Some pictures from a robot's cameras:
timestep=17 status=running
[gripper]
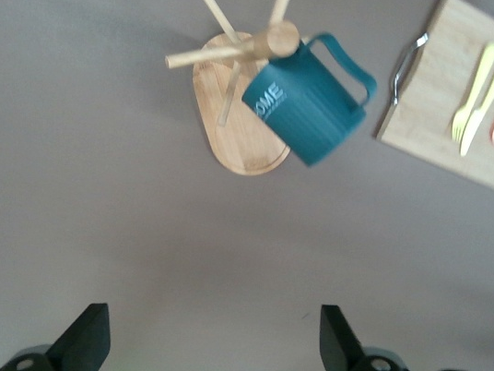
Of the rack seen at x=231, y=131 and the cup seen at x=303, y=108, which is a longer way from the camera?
the rack
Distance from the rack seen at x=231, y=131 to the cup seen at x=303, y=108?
25.1 cm
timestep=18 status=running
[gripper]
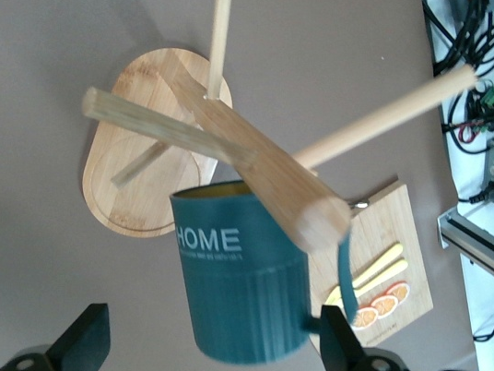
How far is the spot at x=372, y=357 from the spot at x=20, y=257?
41.0 cm
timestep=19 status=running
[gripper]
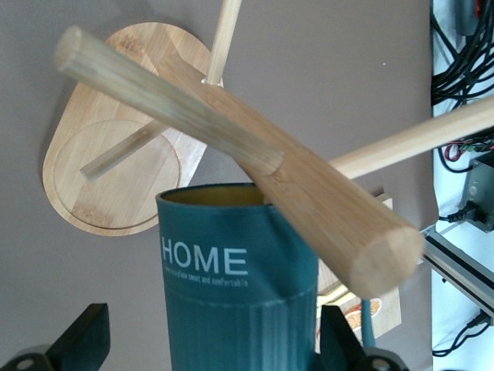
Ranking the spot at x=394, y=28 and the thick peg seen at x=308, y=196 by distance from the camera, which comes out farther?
the spot at x=394, y=28
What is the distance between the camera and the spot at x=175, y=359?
16.7 cm
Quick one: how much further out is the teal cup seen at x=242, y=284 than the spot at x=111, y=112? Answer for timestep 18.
7.0 cm
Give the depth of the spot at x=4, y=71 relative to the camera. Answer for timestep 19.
28.1 cm
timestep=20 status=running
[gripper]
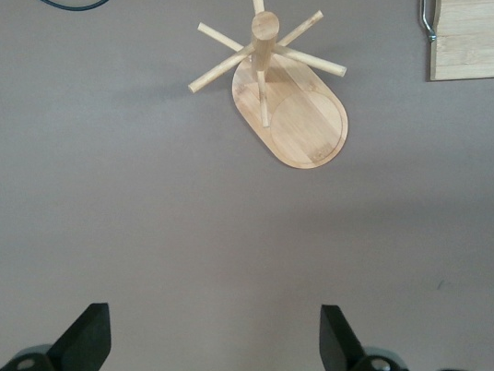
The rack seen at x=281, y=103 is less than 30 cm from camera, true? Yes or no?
no
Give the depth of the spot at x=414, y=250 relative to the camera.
64.0 cm
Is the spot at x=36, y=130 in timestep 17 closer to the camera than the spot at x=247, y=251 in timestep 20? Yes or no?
yes
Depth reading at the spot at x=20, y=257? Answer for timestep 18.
39.4 cm
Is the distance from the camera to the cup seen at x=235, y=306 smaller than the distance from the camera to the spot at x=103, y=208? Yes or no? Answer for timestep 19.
yes
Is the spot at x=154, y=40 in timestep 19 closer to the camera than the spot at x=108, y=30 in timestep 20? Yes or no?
yes
